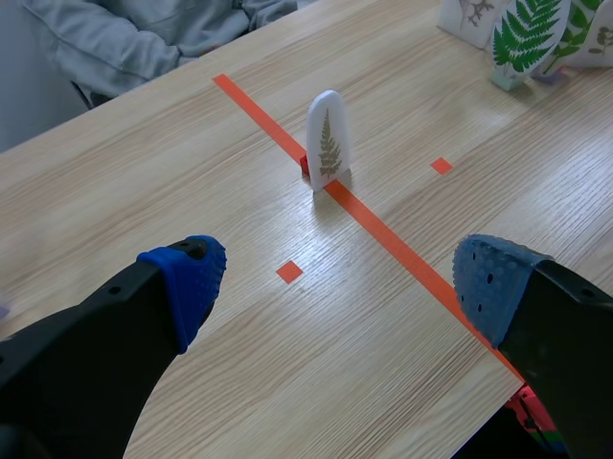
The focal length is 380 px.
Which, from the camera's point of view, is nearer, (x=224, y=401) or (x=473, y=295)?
(x=473, y=295)

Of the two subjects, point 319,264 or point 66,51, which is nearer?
point 319,264

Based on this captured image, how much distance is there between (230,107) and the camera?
0.515 m

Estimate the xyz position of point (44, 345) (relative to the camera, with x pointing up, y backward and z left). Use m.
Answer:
(-0.019, -0.064, 0.046)

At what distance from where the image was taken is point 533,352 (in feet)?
0.302

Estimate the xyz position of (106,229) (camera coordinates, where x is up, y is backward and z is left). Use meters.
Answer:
(0.010, -0.423, 0.230)

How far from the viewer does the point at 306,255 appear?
38.7 cm

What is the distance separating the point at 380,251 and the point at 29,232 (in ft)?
1.307

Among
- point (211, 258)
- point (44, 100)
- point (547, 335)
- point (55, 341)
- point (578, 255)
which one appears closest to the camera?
point (55, 341)

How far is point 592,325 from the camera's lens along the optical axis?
7.5 centimetres

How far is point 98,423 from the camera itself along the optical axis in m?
0.076

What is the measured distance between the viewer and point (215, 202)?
432 millimetres

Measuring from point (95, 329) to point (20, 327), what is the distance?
38.8cm

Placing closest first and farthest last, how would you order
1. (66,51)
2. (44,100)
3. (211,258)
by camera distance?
(211,258) < (66,51) < (44,100)

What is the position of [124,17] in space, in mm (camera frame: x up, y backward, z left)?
(439, -739, 367)

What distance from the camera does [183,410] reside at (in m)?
0.318

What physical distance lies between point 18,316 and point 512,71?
632mm

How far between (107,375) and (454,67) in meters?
0.580

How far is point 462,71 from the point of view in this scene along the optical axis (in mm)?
523

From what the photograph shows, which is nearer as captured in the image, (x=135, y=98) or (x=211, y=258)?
(x=211, y=258)

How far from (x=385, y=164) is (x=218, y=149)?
20.8 centimetres

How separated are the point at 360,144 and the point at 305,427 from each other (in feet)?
1.049

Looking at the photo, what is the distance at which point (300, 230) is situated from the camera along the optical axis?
0.404 m
